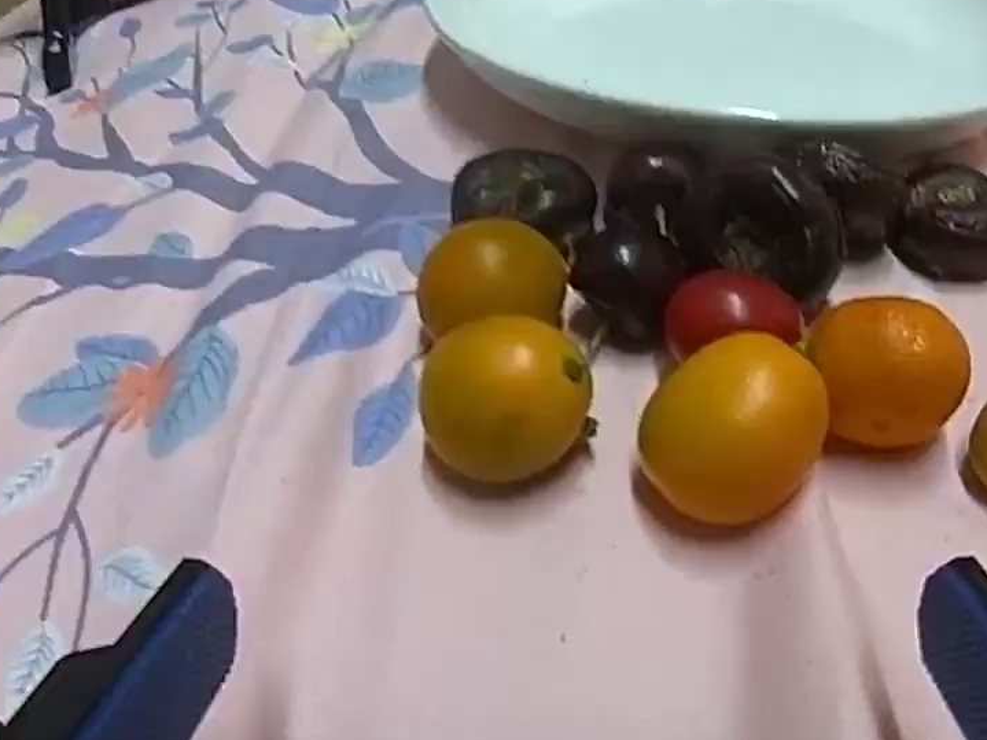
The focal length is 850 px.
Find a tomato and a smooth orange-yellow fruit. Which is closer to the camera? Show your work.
Tomato: at (714, 304), depth ≈ 18.9 cm
Smooth orange-yellow fruit: at (729, 440), depth ≈ 15.8 cm
Comparison: 15.8 < 18.9
Answer: smooth orange-yellow fruit
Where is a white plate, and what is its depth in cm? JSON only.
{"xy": [639, 13], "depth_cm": 36.3}
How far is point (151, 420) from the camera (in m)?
0.203
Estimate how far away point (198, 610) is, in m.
0.098
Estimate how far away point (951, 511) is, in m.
0.171
